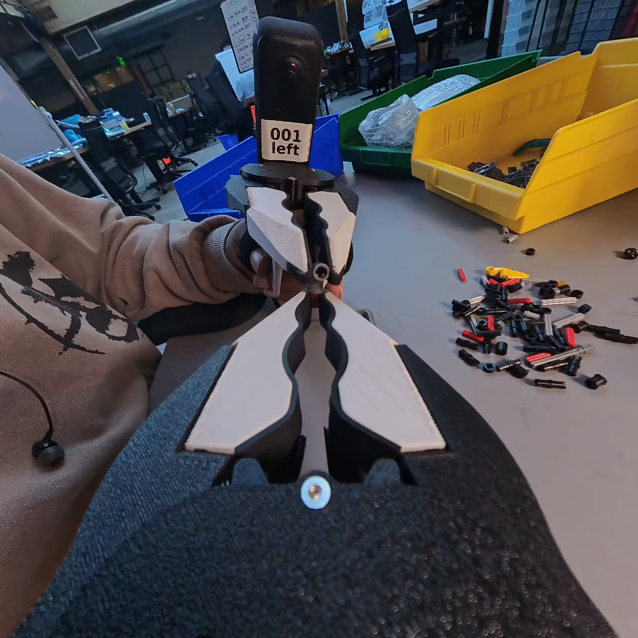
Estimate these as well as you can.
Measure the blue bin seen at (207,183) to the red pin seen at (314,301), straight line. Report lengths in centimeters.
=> 50.7cm
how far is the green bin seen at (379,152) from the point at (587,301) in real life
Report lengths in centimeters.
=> 38.6cm
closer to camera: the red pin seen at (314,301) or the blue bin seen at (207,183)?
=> the red pin
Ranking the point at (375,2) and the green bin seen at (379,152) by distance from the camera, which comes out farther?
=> the point at (375,2)
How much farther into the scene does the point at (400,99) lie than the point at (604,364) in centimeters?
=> 22.9cm
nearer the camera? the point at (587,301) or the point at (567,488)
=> the point at (567,488)
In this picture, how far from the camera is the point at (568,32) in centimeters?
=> 355.3cm
